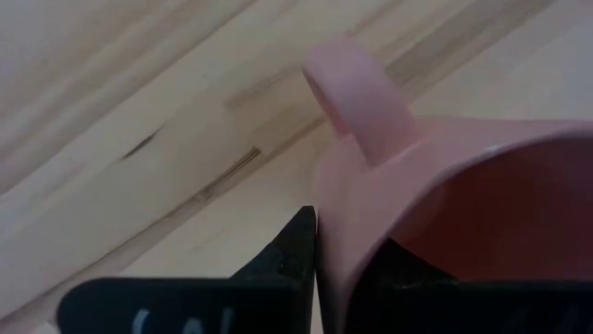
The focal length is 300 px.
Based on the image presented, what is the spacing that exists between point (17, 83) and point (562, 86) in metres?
0.306

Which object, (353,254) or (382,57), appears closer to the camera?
(353,254)

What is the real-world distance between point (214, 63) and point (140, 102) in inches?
1.72

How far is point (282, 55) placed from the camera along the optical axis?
161 millimetres

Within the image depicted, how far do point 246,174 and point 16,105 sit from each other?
11.9 centimetres

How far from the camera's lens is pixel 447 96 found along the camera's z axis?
0.578 feet

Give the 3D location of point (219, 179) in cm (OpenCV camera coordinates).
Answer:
(-4.5, 0.5, 16.8)

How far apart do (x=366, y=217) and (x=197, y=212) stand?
121 mm

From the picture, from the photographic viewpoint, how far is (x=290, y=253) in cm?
6.9

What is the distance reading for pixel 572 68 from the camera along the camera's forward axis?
0.601 feet

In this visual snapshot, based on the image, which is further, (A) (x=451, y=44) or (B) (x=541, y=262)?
(A) (x=451, y=44)

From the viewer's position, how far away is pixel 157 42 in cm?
15.2

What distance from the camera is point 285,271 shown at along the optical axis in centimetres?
6.1

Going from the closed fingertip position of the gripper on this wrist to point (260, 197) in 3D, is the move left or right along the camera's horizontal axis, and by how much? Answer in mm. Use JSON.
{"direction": "left", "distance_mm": 32}

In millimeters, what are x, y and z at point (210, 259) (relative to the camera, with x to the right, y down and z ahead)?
(-52, 52, 175)

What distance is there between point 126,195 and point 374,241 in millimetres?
144

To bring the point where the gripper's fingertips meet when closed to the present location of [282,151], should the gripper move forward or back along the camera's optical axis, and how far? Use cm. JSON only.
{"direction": "forward", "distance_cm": 6.0}

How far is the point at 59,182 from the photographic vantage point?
15.7 centimetres

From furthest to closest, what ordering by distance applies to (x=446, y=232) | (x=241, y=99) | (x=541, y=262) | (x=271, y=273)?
(x=241, y=99) > (x=446, y=232) > (x=541, y=262) > (x=271, y=273)

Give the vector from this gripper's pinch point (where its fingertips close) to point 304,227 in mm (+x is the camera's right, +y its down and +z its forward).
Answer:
(-9, -3, -24)

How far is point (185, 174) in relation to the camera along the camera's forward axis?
0.165 m

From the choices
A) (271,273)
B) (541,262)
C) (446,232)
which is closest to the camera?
(271,273)

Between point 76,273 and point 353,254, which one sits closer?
point 353,254

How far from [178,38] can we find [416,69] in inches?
5.15

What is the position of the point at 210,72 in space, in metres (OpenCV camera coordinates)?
(-0.046, -0.051, 0.158)

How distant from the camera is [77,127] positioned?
15.4cm

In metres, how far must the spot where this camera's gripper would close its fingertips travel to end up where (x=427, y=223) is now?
0.059
